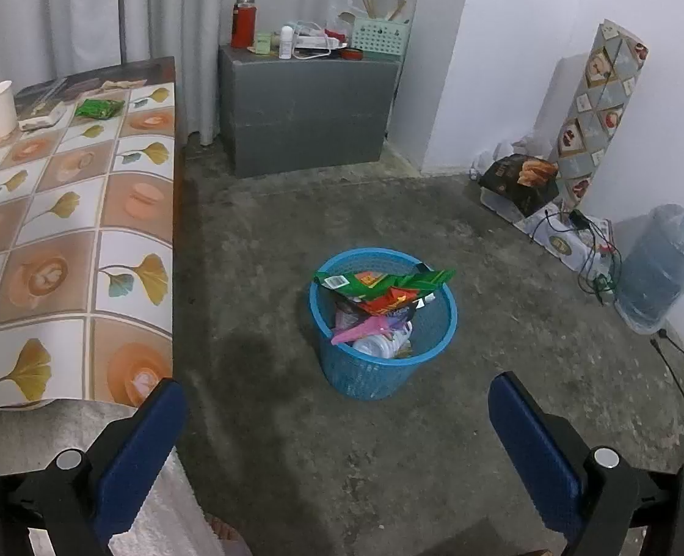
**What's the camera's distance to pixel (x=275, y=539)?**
Around 51.3 cm.

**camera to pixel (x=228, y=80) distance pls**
Around 100.5 cm.

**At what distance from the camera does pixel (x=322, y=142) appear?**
Around 122.3 cm.

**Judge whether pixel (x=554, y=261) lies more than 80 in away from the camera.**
No.

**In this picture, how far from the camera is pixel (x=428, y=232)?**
Around 113.7 cm.

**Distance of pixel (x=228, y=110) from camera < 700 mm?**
No.

